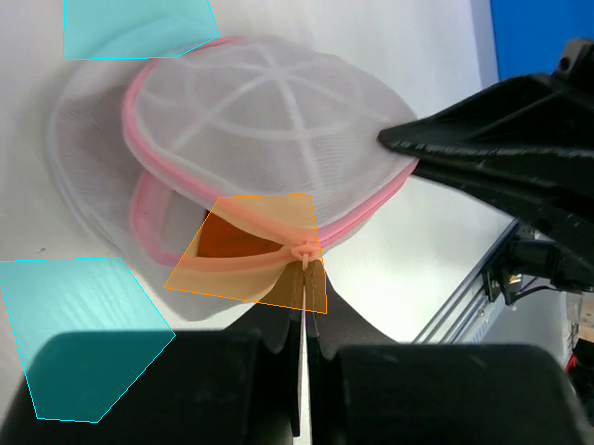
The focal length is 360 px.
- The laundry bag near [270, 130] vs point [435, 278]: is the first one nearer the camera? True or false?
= True
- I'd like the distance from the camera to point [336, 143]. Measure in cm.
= 16.4
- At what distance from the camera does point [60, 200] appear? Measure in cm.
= 19.6
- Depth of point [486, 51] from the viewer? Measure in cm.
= 49.7
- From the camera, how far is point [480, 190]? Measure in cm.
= 16.7
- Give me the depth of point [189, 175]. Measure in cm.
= 14.2
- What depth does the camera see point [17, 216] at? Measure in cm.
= 18.4
